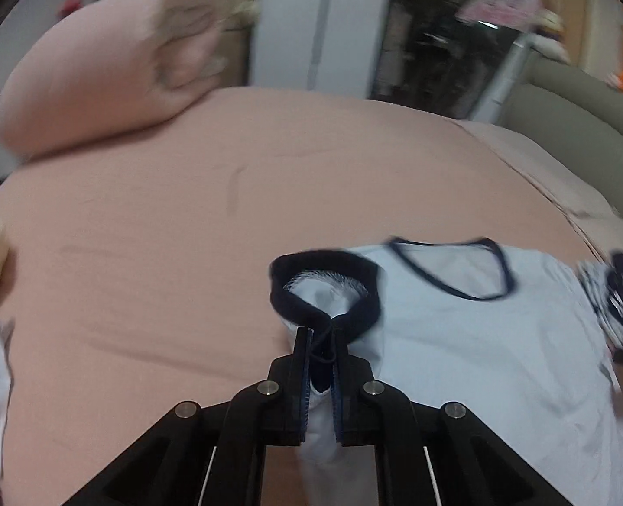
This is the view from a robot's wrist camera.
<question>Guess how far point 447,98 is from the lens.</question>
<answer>1632mm</answer>
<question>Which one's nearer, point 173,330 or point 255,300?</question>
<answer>Point 173,330</answer>
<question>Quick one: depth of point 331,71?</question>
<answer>1432mm</answer>
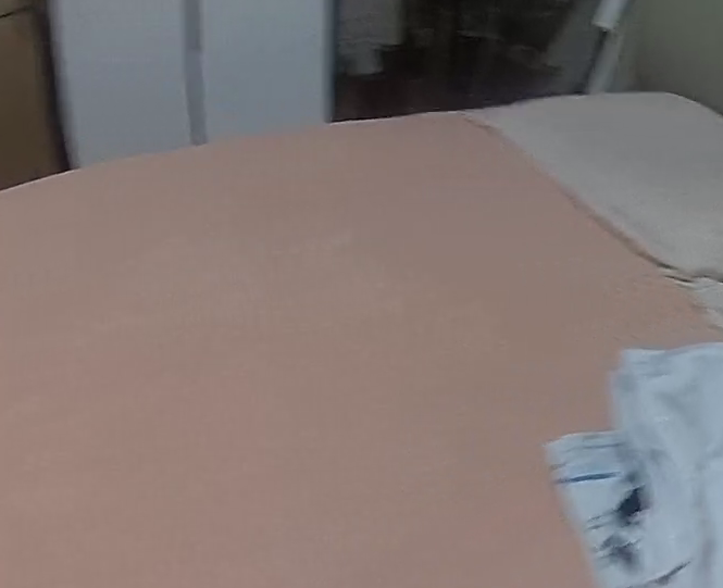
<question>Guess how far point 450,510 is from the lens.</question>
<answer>428mm</answer>
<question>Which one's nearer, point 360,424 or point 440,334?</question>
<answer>Point 360,424</answer>
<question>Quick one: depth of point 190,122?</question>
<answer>1946mm</answer>
